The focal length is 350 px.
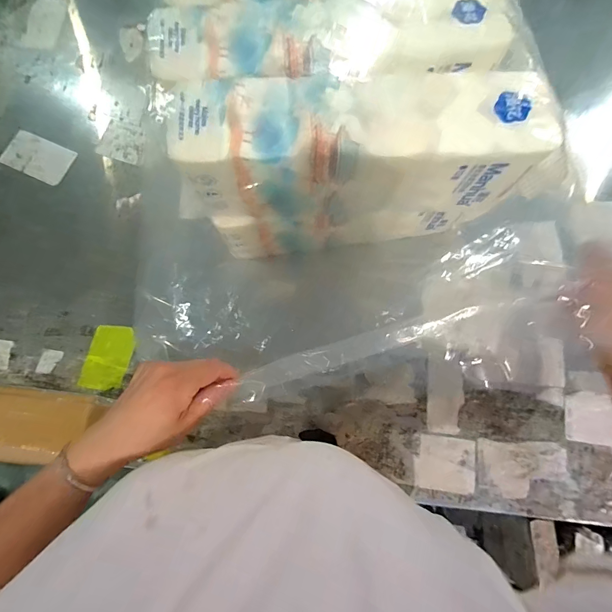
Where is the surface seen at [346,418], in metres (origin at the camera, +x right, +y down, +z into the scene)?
(0.063, 0.170, 0.529)

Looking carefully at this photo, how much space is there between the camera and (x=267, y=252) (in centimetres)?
55.7

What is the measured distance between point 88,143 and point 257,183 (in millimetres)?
463

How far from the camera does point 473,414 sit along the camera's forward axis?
1.728 ft

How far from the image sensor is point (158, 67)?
358 millimetres

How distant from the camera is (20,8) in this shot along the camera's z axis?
0.695m

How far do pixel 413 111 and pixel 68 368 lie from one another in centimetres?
60.4

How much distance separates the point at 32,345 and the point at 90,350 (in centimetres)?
9.7

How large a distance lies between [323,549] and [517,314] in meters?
0.491

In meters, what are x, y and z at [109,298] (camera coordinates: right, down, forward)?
(-0.322, -0.014, 0.567)

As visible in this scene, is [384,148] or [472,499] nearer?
[384,148]

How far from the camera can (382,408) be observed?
1.735 feet

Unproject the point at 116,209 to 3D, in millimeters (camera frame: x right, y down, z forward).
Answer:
(-332, -170, 608)

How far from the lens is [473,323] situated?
554 millimetres

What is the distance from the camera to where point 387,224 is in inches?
20.62

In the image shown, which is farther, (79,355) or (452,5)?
(79,355)

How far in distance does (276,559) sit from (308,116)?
354mm

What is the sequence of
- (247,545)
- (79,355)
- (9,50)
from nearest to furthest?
1. (247,545)
2. (79,355)
3. (9,50)

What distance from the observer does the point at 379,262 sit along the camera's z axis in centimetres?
62.8

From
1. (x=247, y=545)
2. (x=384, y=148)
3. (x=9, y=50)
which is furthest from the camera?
(x=9, y=50)

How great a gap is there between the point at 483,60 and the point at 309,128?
209 mm

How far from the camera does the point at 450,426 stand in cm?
52.3
